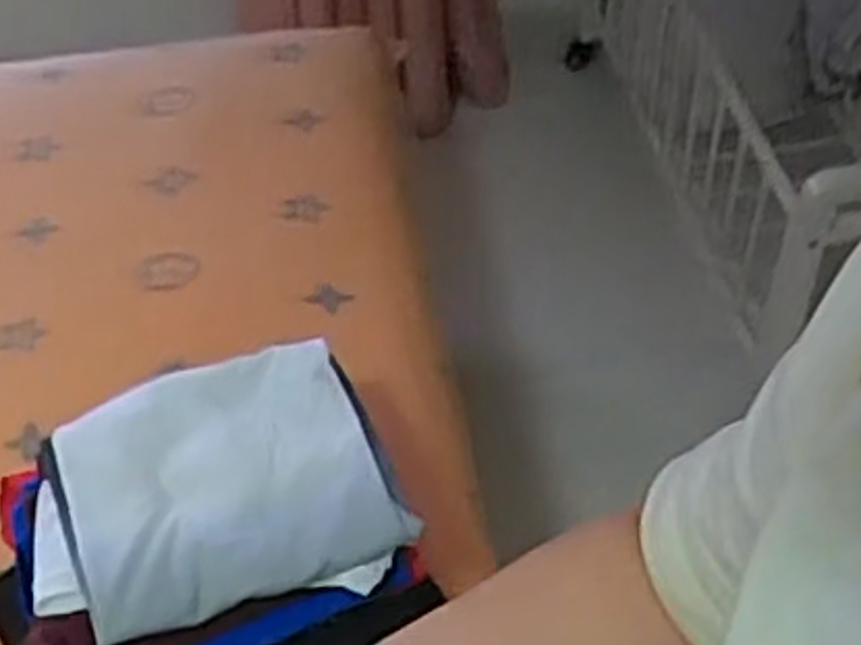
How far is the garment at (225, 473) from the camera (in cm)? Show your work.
Edge pixels: (33, 608), (420, 525)
Actual size ≈ 29.3 cm
Size in the image = √((420 − 33)² + (608 − 525)²) = 396 px
Focal length ≈ 1300 px
Distance from the camera = focal length × actual size / size in the image = 1300 × 29.3 / 396 = 96.2 cm
